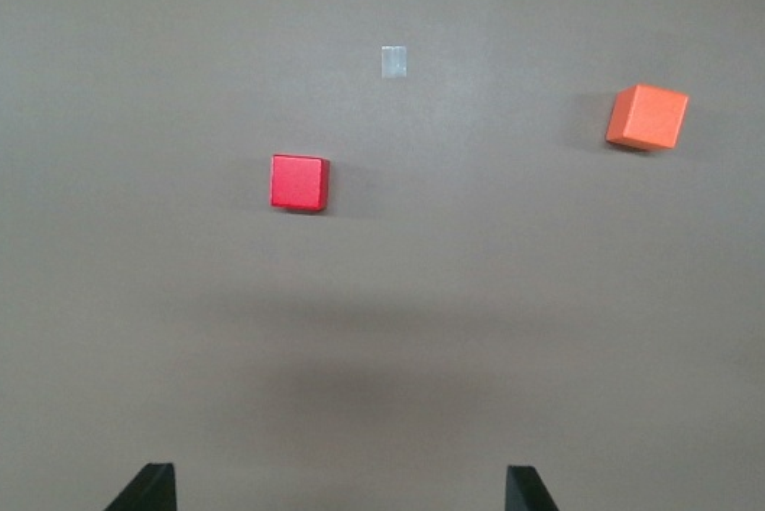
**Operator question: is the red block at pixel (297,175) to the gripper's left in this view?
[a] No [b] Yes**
b

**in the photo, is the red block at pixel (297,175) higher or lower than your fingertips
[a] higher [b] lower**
a

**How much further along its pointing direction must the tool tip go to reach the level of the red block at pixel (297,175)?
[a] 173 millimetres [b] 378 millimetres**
b

